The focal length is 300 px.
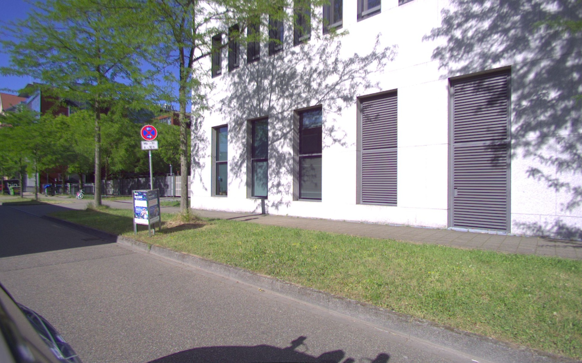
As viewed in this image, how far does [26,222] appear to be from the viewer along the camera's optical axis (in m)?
13.8

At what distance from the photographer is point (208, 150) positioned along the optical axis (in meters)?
16.9

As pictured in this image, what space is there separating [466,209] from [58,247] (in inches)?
441

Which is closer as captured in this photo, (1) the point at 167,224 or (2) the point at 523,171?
(2) the point at 523,171

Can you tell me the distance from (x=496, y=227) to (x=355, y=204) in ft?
13.8

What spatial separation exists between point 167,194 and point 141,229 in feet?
79.7

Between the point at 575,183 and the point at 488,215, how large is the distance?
1.98 m

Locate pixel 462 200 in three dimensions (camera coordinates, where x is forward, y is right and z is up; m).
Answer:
(8.86, 5.15, -0.56)

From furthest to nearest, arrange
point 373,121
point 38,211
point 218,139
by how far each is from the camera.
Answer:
point 38,211, point 218,139, point 373,121

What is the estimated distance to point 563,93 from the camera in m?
7.17

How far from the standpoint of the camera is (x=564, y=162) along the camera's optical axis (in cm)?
717

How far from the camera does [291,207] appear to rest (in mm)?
12813

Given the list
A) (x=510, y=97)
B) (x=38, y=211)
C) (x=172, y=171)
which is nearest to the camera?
(x=510, y=97)

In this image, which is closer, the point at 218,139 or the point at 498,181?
the point at 498,181

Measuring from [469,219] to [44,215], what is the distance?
67.6ft

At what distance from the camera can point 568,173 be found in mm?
7140

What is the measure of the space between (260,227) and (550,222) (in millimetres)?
7700

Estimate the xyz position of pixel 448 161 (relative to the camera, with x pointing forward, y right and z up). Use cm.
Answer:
(884, 473, 56)

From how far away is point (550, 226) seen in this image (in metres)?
7.32

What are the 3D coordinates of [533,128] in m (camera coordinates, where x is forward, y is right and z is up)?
(7.55, 6.16, 1.26)

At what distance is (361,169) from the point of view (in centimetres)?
1103

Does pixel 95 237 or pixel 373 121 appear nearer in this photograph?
pixel 95 237

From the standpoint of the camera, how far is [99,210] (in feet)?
51.0
